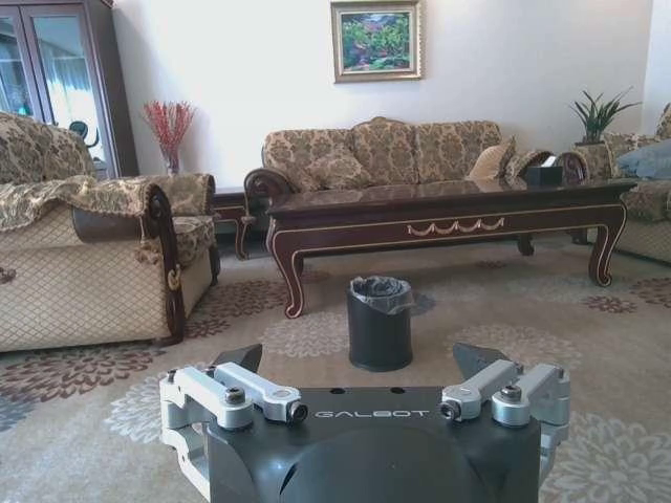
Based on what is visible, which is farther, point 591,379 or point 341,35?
point 341,35

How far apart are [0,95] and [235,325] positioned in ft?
9.42

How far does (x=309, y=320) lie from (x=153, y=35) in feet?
9.86

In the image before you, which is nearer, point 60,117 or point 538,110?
point 60,117

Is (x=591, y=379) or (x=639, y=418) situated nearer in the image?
(x=639, y=418)

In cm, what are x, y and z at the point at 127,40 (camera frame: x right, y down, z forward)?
(-175.4, -181.6, 341.5)

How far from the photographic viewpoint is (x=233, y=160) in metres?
3.73

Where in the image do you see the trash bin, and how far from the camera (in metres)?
[380, 323], 1.337 metres

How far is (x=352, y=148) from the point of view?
3.52 metres

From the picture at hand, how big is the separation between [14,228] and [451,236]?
1.67 metres

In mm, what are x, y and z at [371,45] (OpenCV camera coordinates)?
(296, -1864, 3609)

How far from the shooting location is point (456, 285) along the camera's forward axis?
87.24 inches

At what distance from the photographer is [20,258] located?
4.989ft

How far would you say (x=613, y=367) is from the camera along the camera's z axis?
130.8 cm

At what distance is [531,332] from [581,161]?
175.3cm

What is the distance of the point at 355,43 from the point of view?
3.59 metres

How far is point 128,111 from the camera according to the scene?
3511 mm

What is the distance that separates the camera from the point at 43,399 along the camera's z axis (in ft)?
4.38
